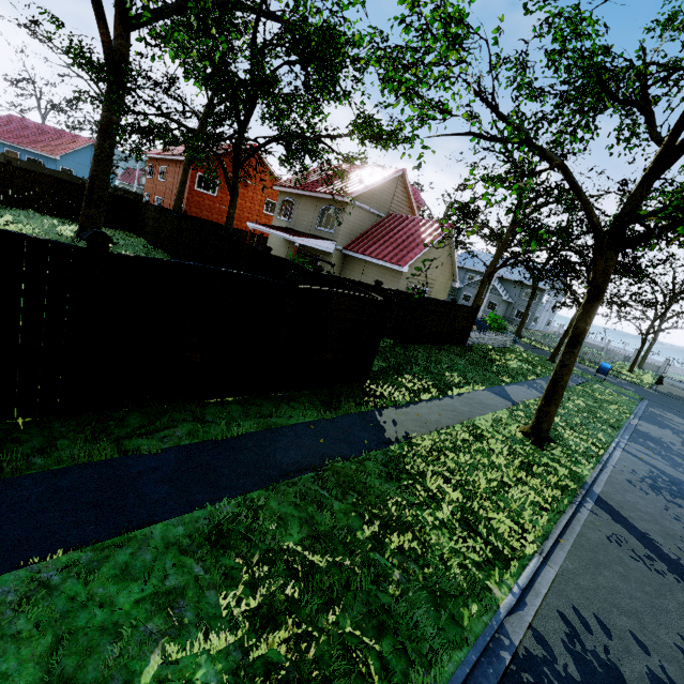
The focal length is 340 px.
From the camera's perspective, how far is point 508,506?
243 inches

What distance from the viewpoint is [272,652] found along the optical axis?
2981mm

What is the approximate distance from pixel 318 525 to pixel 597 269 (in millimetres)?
8613

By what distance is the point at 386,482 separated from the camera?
18.7 ft

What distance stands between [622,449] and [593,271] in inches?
272

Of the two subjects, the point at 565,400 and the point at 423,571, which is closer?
the point at 423,571

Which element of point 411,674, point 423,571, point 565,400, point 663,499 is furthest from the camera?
point 565,400

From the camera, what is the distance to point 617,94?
8.59 meters

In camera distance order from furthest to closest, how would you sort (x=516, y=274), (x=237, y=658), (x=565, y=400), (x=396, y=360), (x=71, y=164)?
(x=516, y=274) > (x=71, y=164) > (x=565, y=400) > (x=396, y=360) > (x=237, y=658)

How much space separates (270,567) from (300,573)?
0.33 meters

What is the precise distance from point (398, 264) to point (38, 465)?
59.9 ft

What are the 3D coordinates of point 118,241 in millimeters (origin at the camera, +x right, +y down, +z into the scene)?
(-12239, -5519, 18785)

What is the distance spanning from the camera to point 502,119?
271 inches

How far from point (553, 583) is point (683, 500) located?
23.3 feet

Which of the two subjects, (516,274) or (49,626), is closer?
(49,626)

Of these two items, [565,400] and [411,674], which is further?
[565,400]

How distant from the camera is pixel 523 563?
4996 mm

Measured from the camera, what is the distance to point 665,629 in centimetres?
456

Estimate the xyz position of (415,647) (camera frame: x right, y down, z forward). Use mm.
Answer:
(736, 3027, 3404)

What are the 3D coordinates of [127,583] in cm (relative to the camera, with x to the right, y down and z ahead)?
(-194, 219, 312)

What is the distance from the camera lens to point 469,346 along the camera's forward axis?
2017 centimetres

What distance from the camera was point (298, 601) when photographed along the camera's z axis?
3.45 metres

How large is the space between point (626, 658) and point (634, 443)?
11.1 metres
